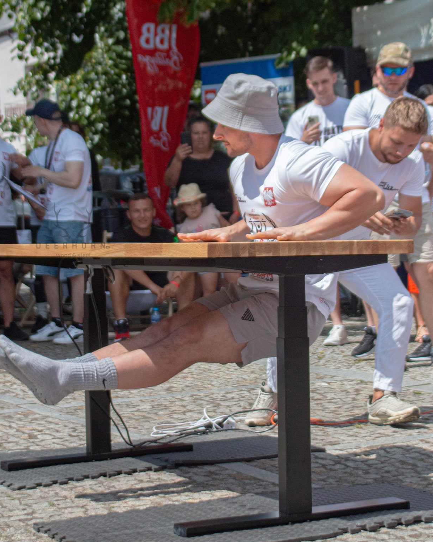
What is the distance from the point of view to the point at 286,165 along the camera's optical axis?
3.79 meters

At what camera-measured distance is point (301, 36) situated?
38.6ft

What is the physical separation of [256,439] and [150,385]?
4.47 feet

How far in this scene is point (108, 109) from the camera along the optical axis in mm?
12898

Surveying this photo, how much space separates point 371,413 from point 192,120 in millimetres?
5099

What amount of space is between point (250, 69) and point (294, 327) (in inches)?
330

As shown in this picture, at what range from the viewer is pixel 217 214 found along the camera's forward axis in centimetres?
898

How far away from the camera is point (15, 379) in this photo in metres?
6.98

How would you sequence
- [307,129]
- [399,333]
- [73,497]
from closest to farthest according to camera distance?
[73,497]
[399,333]
[307,129]

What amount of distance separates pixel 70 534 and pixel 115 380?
0.56 m

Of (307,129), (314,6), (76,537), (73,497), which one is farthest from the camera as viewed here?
(314,6)

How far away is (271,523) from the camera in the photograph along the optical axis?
10.7 feet

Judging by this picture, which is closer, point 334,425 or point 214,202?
point 334,425

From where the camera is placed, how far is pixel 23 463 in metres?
4.19

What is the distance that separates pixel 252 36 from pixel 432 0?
13.6 ft

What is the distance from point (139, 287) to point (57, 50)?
18.8 feet

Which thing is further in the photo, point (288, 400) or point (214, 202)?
point (214, 202)

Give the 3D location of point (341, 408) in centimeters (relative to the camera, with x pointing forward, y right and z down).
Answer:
(553, 75, 82)

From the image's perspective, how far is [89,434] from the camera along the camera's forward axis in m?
4.29

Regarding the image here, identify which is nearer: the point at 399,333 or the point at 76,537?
the point at 76,537

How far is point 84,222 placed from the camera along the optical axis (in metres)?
8.80

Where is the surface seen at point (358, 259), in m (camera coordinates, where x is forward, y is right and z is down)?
(3.28, 0.51, -0.04)

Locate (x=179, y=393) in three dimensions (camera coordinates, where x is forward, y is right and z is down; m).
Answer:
(6.16, -0.25, 0.82)
